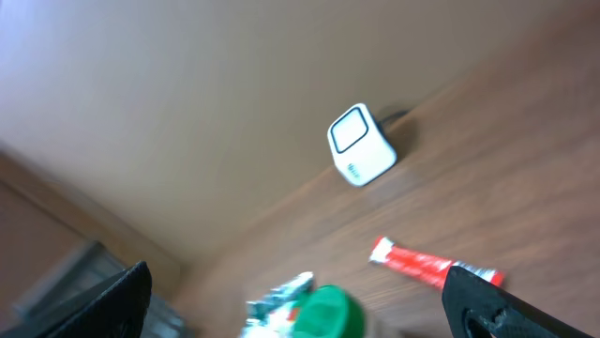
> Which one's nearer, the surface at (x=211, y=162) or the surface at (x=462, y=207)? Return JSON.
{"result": "surface at (x=462, y=207)"}
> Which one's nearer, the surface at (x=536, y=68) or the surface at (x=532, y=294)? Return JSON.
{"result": "surface at (x=532, y=294)"}
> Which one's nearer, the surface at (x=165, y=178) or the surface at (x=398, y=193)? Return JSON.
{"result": "surface at (x=398, y=193)"}
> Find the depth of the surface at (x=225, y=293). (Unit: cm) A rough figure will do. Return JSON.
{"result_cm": 66}
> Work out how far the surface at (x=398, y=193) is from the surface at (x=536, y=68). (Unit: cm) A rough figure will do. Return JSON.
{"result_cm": 24}
